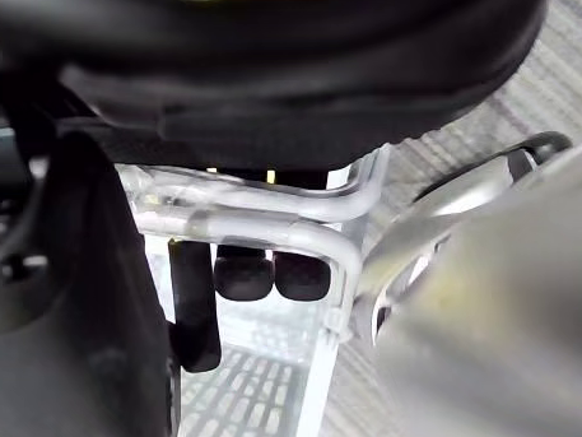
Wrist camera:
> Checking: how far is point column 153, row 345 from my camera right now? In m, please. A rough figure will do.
0.07 m
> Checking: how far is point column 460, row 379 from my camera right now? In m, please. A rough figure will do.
0.19 m
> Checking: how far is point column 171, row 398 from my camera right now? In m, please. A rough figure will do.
0.09 m
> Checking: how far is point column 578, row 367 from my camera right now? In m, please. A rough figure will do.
0.16 m
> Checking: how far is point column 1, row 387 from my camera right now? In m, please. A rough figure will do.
0.05 m
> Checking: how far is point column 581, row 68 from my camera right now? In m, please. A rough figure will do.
0.54 m
